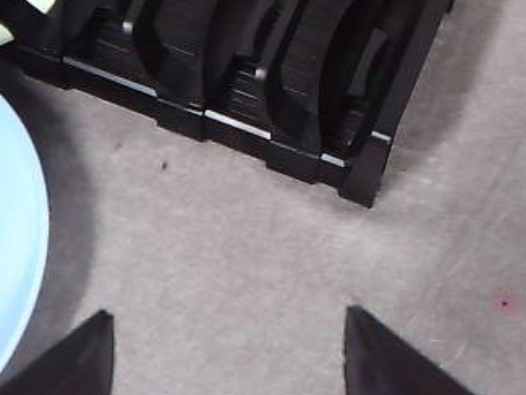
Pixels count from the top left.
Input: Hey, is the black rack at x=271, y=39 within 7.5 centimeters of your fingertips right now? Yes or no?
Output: no
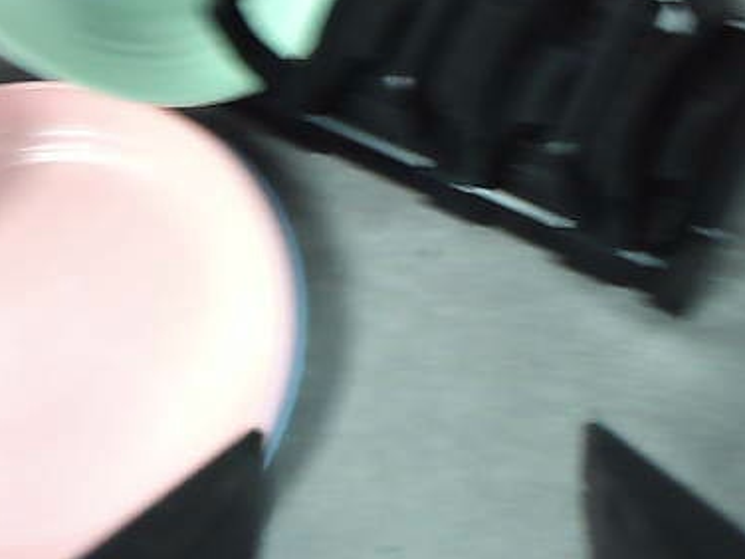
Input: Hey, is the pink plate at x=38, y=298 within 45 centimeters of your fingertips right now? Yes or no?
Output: yes
